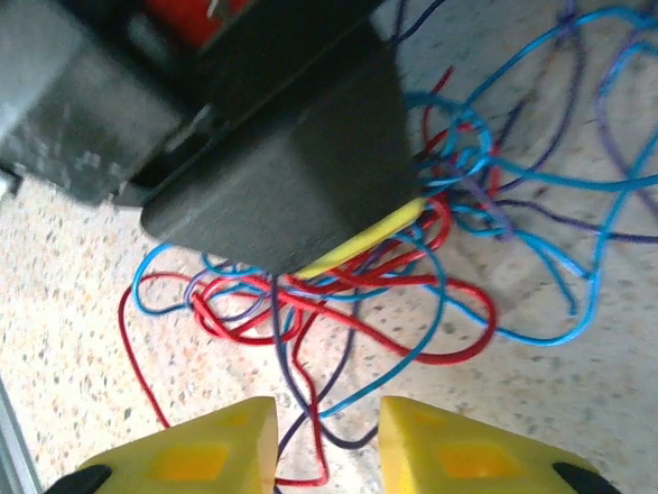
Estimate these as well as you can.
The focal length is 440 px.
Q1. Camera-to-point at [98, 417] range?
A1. 188 mm.

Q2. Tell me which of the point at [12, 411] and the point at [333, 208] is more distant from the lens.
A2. The point at [12, 411].

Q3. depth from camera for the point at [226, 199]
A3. 85 mm.

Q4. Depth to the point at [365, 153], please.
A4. 83 mm.

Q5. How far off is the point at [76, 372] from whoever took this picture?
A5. 196 mm.

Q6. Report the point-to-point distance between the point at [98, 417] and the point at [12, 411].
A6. 60 mm.

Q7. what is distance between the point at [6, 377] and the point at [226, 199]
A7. 210 mm.

